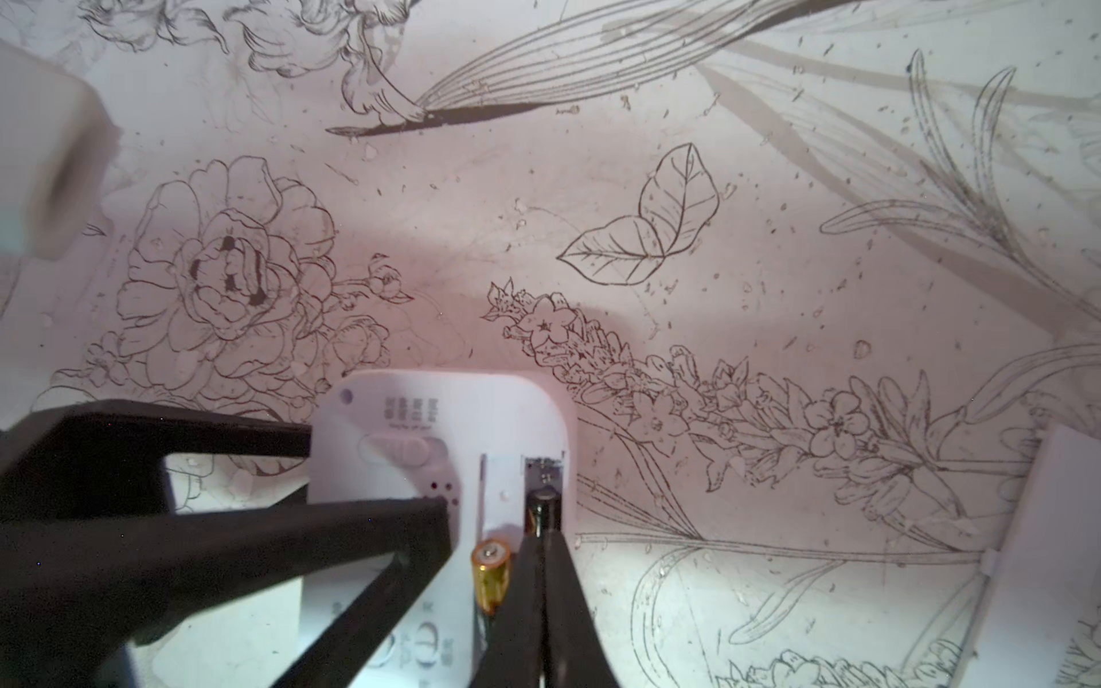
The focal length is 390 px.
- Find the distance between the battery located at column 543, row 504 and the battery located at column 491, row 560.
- 0.7 in
